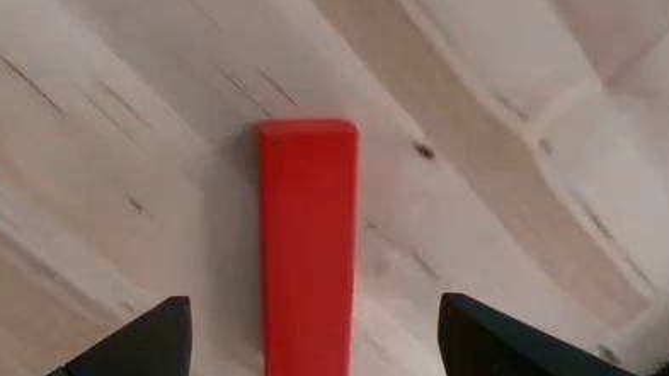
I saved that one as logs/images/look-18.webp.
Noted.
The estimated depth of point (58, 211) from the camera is 14.3 centimeters.
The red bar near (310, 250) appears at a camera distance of 14.5 centimeters.
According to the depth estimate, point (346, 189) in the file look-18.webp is 14.1 centimeters from the camera.
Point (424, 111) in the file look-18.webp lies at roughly 15.4 centimeters from the camera.
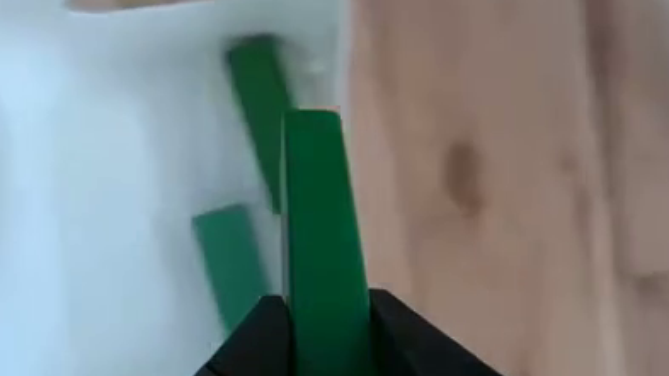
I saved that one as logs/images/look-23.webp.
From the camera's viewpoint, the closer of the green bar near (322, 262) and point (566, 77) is the green bar near (322, 262).
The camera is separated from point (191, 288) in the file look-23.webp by 24.8 centimeters.
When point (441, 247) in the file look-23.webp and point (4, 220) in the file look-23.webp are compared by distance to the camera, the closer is point (4, 220) in the file look-23.webp.
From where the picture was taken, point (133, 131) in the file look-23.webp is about 24.9 centimeters away.
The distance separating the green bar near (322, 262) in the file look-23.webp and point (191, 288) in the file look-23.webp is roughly 16.5 centimeters.
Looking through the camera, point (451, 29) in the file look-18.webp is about 14.8 centimeters away.
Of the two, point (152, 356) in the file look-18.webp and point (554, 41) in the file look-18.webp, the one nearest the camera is point (152, 356) in the file look-18.webp.
